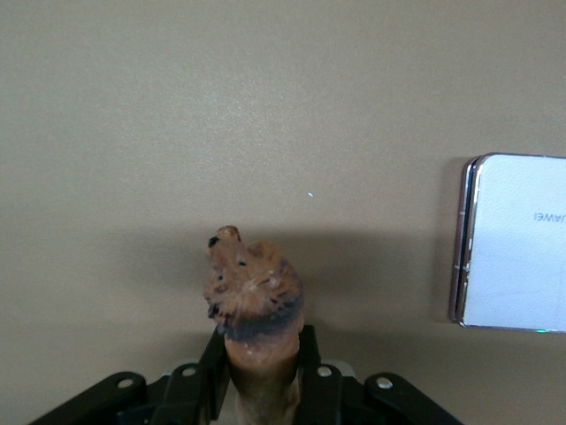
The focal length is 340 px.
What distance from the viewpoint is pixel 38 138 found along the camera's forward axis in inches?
6.56

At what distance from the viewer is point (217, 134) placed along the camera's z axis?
0.553 ft

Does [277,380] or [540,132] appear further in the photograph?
[540,132]

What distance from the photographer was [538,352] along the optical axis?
0.599 feet

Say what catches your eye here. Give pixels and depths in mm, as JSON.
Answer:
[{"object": "lion statue", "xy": [254, 297], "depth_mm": 109}]

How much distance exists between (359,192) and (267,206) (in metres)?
0.047

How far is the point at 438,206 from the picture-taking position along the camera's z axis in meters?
0.174

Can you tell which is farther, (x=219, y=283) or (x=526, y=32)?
(x=526, y=32)

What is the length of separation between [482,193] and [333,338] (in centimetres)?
10.3

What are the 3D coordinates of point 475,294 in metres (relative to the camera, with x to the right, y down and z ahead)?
(0.093, 0.038, 0.166)

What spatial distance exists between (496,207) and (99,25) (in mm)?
209

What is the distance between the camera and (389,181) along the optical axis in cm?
17.3

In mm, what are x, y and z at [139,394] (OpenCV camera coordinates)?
(-46, 56, 108)

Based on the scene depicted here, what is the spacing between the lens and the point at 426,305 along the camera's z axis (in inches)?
7.05

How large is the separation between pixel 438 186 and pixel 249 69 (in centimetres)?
11.1

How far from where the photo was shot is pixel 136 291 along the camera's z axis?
0.572 feet

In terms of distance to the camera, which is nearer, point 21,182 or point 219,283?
point 219,283

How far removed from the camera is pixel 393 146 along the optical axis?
17.1 cm
